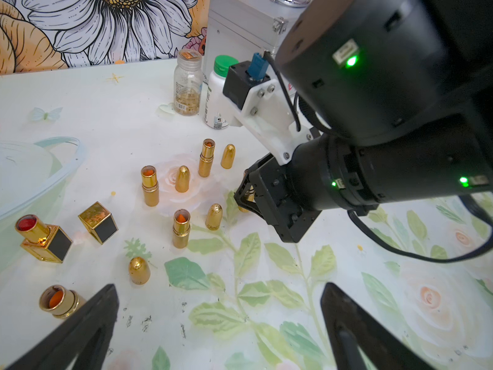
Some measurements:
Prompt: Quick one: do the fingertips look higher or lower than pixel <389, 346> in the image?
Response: In the image, the fingertips appear higher than pixel <389, 346>.

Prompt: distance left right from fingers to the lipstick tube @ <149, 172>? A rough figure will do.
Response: In the left-right direction, the lipstick tube @ <149, 172> is displaced from the claw by 8 cm to the left.

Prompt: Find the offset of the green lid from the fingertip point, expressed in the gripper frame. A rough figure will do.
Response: My fingers reach the green lid once I move 0 cm to the left, 8 cm up and 29 cm forward.

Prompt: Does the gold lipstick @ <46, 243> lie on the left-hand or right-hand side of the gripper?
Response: Horizontally, the gold lipstick @ <46, 243> is offset from the gripper to the left.

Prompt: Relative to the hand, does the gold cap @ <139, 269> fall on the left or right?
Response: Relative to the gripper, the gold cap @ <139, 269> is on the left.

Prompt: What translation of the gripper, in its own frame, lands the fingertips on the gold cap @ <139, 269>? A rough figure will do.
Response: The fingertips will meet the gold cap @ <139, 269> after a gripper-frame move of 8 cm to the left, 7 cm down and 8 cm forward.

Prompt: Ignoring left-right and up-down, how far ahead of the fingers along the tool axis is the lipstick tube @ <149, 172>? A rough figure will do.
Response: The axial distance from the jaws to the lipstick tube @ <149, 172> is 15 cm.

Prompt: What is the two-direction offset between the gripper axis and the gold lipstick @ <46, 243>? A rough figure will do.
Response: The in-plane displacement from the gripper axis to the gold lipstick @ <46, 243> amounts to 16 cm to the left and 5 cm down.

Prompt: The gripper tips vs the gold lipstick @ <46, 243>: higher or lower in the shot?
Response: In the shot, the gripper tips appear lower than the gold lipstick @ <46, 243>.

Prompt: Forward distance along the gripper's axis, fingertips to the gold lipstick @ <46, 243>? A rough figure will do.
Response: Only counting the approach direction, the gold lipstick @ <46, 243> is forward of the fingertip plane by 9 cm.

